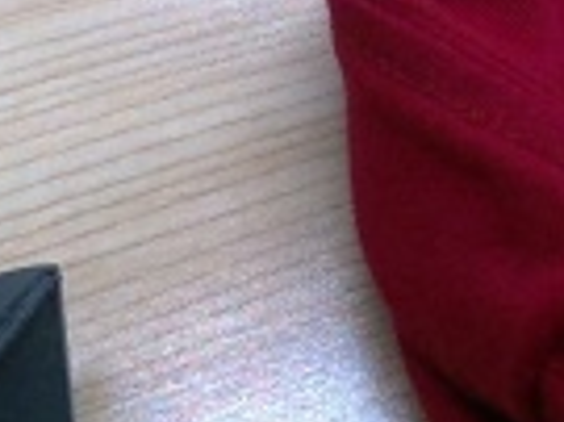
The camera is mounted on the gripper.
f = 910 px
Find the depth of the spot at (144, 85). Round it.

The depth is 13 centimetres.

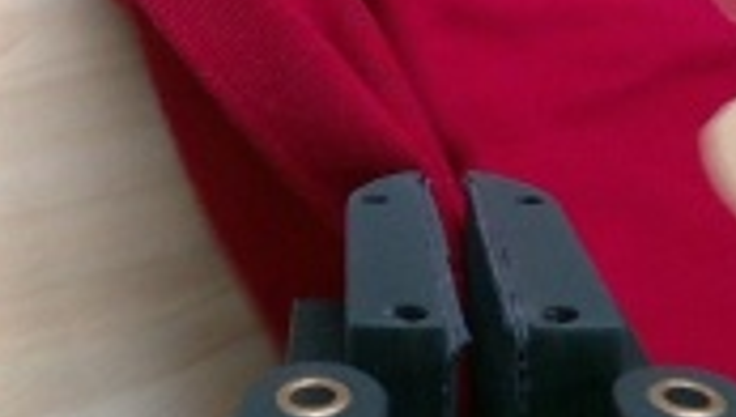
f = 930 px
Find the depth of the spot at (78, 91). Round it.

The depth is 23 centimetres.

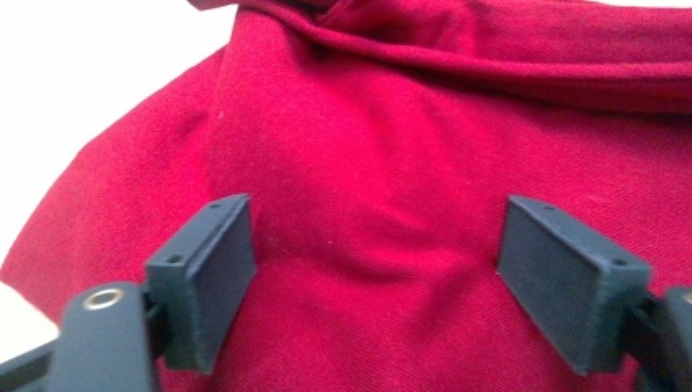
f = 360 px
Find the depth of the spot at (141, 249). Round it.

The depth is 10 centimetres.

